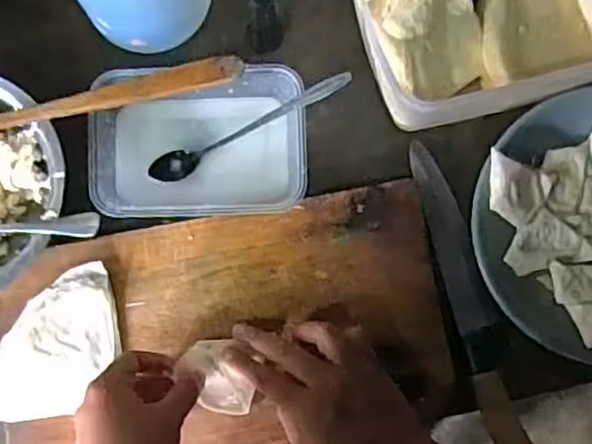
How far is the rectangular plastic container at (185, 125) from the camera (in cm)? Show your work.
Edge pixels: (87, 141), (306, 141)
Physical size across the view ≈ 17.9 cm
Apparent size = 306 − 87 = 219 px
Focal length ≈ 670 px
Distance from the camera = focal length × physical size / apparent size = 670 × 17.9 / 219 = 54.8 cm
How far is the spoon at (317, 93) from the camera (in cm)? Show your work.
Edge pixels: (148, 176), (351, 80)
Physical size across the view ≈ 18.1 cm
Apparent size = √((351 − 148)² + (176 − 80)²) = 225 px
Distance from the camera = focal length × physical size / apparent size = 670 × 18.1 / 225 = 53.9 cm
